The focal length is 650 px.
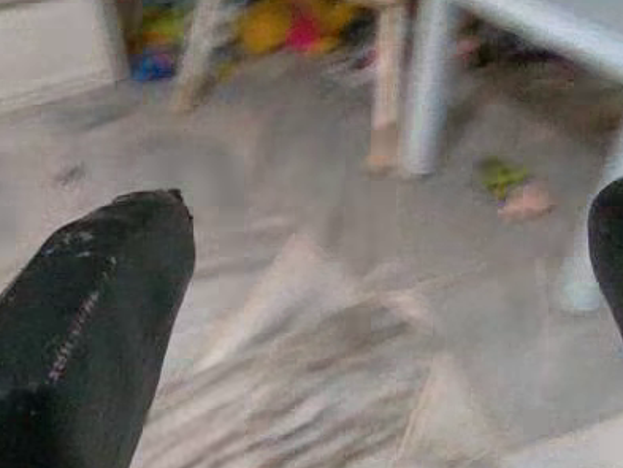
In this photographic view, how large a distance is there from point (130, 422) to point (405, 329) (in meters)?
0.934

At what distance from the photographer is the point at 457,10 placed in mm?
1090

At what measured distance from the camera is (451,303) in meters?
1.026

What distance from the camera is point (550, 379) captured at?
922mm

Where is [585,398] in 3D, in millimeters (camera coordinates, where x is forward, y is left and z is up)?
(900, -384, -230)

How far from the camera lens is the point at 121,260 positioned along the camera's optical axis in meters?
0.070

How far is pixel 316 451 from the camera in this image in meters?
0.874

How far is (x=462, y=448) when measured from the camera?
86.7cm

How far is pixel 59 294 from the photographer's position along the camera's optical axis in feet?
0.233

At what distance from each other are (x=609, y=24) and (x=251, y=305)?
67.5 centimetres

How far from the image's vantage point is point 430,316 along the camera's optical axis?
101.1 centimetres

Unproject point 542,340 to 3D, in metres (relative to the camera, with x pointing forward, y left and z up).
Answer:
(0.969, -0.349, -0.159)

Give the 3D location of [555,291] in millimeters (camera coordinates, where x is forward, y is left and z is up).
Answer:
(1035, -396, -92)

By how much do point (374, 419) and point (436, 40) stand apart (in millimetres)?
650

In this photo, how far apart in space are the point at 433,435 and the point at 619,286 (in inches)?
33.08

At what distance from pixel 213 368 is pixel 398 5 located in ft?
2.507

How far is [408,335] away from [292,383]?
0.188m

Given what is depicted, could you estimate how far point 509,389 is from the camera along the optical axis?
3.010ft
